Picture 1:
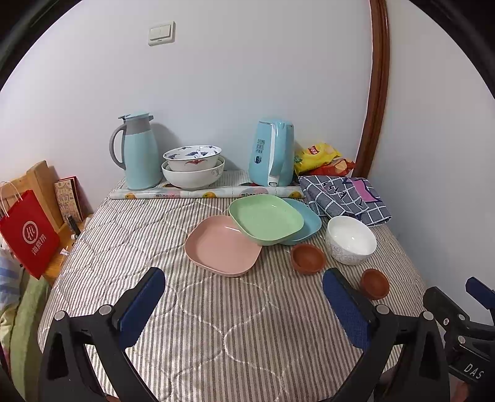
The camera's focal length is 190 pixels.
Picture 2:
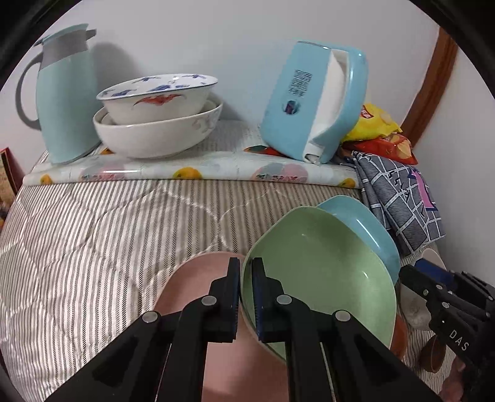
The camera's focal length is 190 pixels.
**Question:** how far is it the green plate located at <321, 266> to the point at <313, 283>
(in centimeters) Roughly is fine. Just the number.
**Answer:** 2

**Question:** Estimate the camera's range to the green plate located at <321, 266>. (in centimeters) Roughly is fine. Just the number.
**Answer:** 16

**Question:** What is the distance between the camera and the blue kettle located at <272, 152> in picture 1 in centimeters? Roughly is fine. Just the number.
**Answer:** 50

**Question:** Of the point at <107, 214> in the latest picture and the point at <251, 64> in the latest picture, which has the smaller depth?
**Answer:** point at <107, 214> in the latest picture

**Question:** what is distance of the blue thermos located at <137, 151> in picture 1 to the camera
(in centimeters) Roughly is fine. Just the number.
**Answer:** 48

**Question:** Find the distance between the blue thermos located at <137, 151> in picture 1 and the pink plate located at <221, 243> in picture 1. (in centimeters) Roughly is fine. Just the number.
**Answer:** 37

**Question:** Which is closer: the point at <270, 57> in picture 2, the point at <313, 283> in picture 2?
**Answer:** point at <313, 283> in picture 2

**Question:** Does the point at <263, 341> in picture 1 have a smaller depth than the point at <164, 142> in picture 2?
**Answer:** No

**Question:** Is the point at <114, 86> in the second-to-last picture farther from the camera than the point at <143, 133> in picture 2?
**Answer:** Yes

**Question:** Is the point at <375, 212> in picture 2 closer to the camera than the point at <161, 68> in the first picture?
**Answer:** Yes

